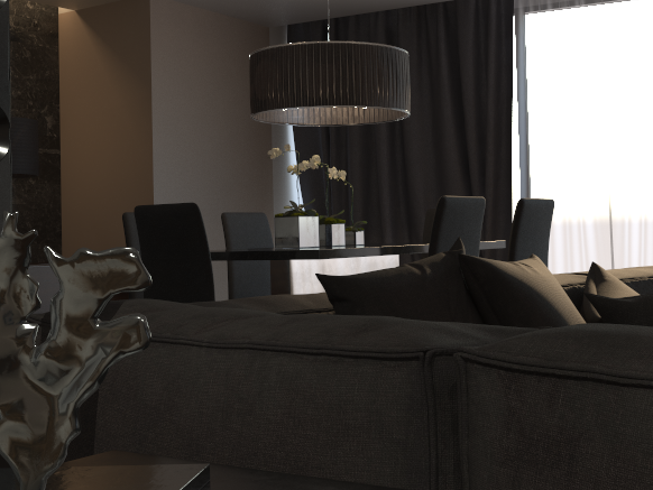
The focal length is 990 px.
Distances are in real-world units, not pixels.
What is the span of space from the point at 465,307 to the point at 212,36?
5546 mm

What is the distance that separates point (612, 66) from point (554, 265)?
1498 mm

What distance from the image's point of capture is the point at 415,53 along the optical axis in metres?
7.51

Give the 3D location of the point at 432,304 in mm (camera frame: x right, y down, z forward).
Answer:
(235, 131, 2180)

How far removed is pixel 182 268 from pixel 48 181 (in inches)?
142

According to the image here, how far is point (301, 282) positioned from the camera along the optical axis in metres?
4.66

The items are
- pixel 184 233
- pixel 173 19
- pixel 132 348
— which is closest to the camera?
pixel 132 348

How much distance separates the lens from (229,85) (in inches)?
297

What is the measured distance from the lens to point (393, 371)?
1.24 metres

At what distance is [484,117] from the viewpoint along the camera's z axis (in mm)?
7300

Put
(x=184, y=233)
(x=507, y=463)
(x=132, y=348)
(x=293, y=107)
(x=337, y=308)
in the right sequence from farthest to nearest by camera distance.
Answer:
(x=293, y=107)
(x=184, y=233)
(x=337, y=308)
(x=507, y=463)
(x=132, y=348)

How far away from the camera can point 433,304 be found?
2.18 metres

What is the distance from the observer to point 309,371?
1.36 m

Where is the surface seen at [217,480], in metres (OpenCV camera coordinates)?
(-0.11, 0.25, 1.08)

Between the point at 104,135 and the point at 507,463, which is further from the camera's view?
the point at 104,135

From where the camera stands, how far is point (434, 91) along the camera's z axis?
745 cm

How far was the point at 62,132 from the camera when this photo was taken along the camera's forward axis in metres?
7.44

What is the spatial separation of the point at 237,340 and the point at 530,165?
19.7 ft

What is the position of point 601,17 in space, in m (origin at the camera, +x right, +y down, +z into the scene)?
(1.99, -1.65, 6.90)

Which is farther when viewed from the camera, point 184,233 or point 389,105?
point 389,105

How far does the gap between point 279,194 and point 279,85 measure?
11.2 feet

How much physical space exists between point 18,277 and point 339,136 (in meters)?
7.01

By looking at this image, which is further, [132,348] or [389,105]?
[389,105]
